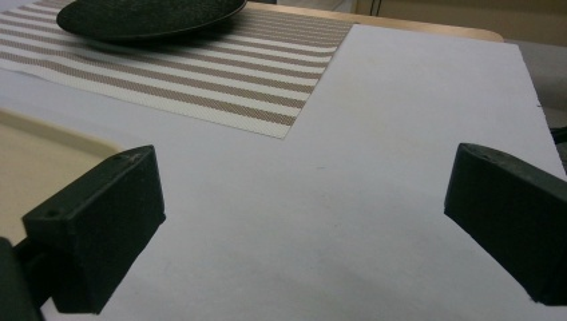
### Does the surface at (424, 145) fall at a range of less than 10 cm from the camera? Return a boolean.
False

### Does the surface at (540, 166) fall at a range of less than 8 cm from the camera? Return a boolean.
False

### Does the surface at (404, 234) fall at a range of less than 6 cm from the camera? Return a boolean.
False

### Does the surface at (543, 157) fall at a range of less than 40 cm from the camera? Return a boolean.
True

